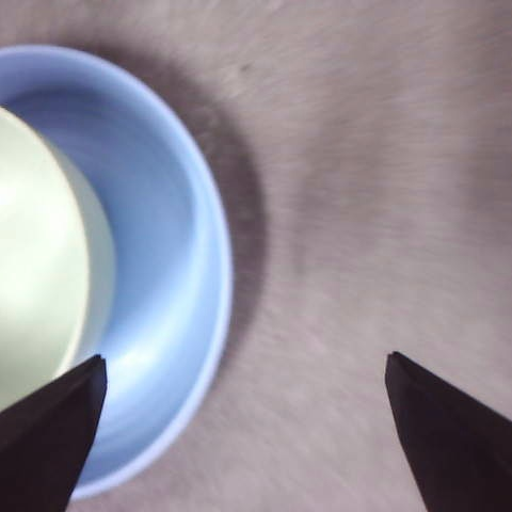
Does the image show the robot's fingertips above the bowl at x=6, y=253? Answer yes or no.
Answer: no
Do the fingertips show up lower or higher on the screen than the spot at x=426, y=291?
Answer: lower
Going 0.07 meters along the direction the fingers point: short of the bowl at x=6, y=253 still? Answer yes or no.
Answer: yes
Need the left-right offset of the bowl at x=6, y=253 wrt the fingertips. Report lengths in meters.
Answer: left by 0.121
